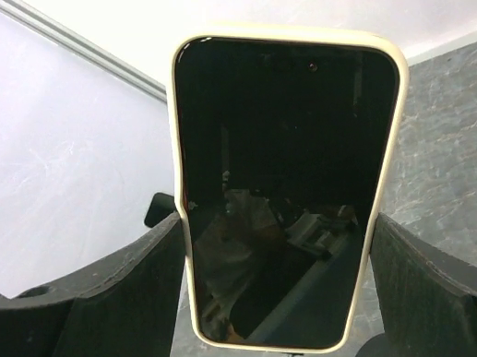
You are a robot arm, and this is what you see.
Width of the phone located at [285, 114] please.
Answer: 2.9 in
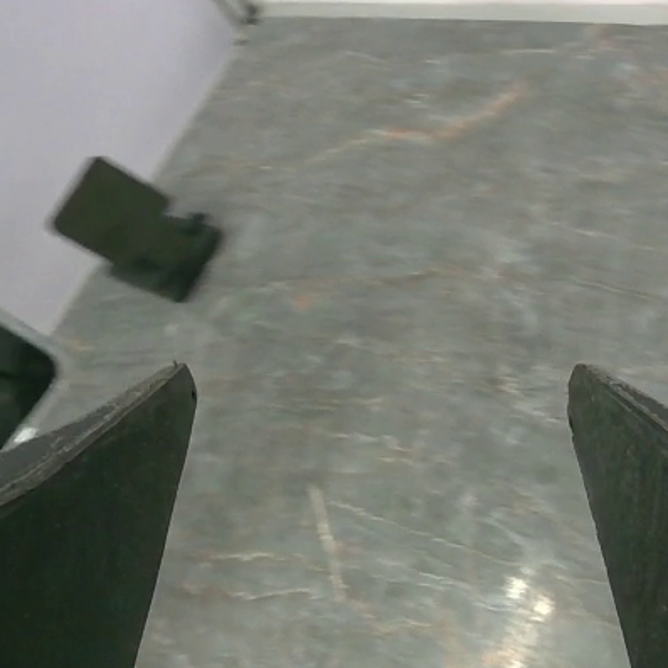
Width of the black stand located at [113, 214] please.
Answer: 2.8 in
